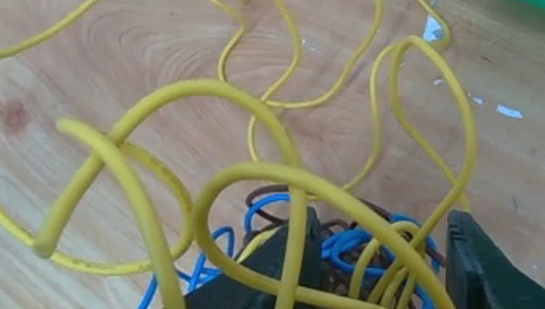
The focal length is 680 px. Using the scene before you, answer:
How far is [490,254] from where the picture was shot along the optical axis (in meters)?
0.112

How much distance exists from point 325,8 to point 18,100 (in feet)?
0.439

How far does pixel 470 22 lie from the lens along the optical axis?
0.738ft

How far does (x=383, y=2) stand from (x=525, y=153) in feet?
0.255

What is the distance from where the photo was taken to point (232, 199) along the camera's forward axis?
0.788 feet

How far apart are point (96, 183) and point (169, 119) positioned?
36 mm

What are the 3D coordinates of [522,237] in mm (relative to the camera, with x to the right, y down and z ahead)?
(76, 25, 197)

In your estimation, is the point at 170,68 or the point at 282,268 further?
the point at 170,68

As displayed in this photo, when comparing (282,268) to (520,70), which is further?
(520,70)

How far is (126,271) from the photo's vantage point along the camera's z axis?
25.1 cm

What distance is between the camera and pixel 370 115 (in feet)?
0.758

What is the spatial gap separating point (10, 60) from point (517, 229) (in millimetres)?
222

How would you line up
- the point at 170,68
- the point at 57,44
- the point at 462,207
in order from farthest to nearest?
1. the point at 57,44
2. the point at 170,68
3. the point at 462,207

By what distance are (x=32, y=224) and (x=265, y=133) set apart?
0.321 ft

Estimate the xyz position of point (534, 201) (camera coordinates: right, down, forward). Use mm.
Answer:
(81, 15, 198)

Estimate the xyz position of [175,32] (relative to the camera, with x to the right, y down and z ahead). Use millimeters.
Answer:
(-36, -48, 278)

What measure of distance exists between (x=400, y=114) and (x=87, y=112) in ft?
0.420

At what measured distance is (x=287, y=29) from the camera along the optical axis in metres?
0.256

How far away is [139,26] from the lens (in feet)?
0.940

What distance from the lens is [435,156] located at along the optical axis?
0.701 ft

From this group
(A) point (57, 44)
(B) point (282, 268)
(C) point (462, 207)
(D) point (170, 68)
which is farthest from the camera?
(A) point (57, 44)

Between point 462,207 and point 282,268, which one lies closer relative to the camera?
point 282,268

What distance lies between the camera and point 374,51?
0.780 feet
